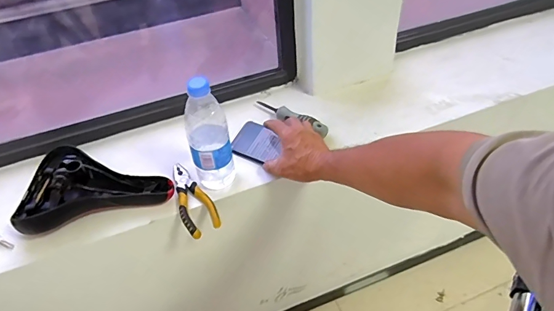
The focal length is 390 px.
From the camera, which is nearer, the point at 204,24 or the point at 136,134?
the point at 136,134

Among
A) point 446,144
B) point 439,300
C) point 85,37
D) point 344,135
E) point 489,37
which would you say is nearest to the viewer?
point 446,144

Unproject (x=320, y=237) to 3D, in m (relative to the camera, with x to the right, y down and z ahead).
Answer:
(0.102, 0.194, 0.917)

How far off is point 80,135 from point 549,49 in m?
1.01

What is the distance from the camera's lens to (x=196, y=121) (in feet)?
1.93

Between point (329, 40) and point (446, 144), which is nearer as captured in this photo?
point (446, 144)

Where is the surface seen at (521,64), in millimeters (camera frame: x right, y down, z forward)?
(530, -197, 843)

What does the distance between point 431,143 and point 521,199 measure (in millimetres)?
148

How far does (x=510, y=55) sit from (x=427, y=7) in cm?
49.8

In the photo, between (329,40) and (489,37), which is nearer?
(329,40)

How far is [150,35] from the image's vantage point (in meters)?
1.11

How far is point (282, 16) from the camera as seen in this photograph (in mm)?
779

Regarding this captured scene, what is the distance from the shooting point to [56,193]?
0.60 metres

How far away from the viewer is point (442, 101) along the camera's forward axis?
2.585 ft

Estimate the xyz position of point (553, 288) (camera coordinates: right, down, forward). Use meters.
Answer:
(0.176, 0.085, 0.248)

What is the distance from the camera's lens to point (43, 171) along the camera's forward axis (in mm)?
687

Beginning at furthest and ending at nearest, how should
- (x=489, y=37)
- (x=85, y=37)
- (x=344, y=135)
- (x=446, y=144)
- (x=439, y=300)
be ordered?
1. (x=85, y=37)
2. (x=439, y=300)
3. (x=489, y=37)
4. (x=344, y=135)
5. (x=446, y=144)

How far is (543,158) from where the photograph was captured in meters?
0.27

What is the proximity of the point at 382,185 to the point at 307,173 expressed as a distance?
0.16 meters

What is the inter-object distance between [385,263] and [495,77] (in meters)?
0.54

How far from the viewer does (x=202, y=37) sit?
1.07 m

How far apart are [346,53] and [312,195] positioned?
315mm

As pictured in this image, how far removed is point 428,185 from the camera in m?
0.40
